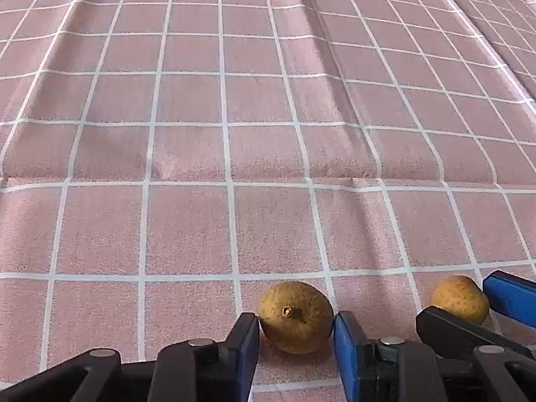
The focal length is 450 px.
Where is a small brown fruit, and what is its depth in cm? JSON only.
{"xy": [293, 309], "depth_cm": 14.8}
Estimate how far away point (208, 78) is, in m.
0.257
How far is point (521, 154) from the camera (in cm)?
27.6
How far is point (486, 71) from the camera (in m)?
0.337
